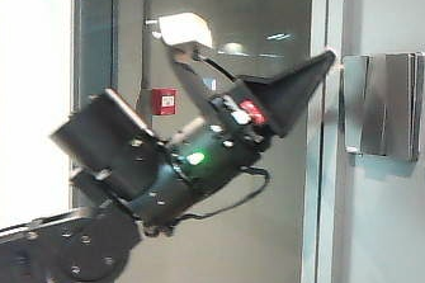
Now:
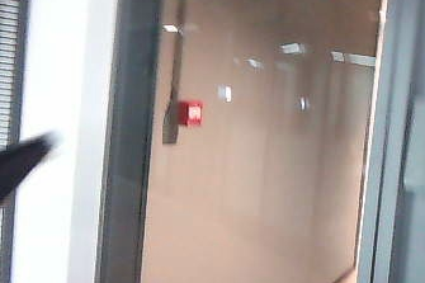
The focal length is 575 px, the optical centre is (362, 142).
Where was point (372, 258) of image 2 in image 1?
[316, 230]
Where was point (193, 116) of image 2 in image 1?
[166, 105]
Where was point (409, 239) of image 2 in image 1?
[350, 207]
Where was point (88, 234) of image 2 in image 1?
hidden
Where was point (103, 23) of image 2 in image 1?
[60, 13]
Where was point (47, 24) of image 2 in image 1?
[7, 19]
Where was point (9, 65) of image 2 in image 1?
out of view
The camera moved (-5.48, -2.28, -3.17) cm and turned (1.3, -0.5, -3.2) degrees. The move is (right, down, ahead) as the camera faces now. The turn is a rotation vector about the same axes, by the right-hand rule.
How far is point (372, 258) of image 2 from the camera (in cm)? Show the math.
Same point in image 1: (316, 230)
Lens distortion: small
Corrected for the turn = (316, 230) rotated by (-1.3, 0.5, 3.2) degrees = (316, 241)
Shift in x = 316 - 372 = -56 px
Pixels from centre = 316 - 362 = -46 px
Depth = (focal length * move right - pixels from centre * move ahead) / shift = (575 * (-5.48) - (-46) * (-3.17)) / (-56) = (-3151 - 145.82) / (-56) = -3296.82 / (-56) = 58.9 cm
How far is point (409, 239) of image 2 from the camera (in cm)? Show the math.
Same point in image 1: (350, 207)
Lens distortion: small
Corrected for the turn = (350, 207) rotated by (-1.3, 0.5, 3.2) degrees = (351, 220)
Shift in x = 351 - 409 = -58 px
Pixels from centre = 351 - 362 = -11 px
Depth = (focal length * move right - pixels from centre * move ahead) / shift = (575 * (-5.48) - (-11) * (-3.17)) / (-58) = (-3151 - 34.87) / (-58) = -3185.87 / (-58) = 54.9 cm
